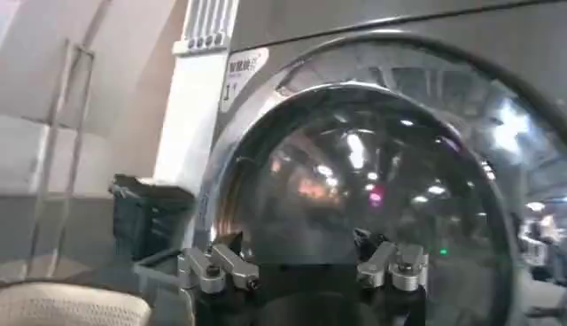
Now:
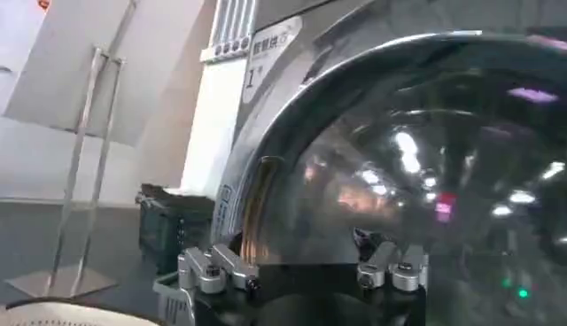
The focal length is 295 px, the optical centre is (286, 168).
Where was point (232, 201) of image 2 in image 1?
[212, 193]
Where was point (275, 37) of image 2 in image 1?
[248, 61]
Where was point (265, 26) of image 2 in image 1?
[240, 49]
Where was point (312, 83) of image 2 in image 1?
[274, 106]
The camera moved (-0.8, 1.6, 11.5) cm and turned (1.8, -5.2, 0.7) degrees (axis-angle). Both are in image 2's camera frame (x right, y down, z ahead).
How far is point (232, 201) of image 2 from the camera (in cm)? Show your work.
Same point in image 1: (212, 193)
Lens distortion: small
With the camera's turn undone = (212, 193) rotated by (-1.8, 5.2, -0.7) degrees = (240, 203)
Parallax in x = 240 − 232 = 8 px, too small to triangulate
Estimated depth ≈ 40.1 cm
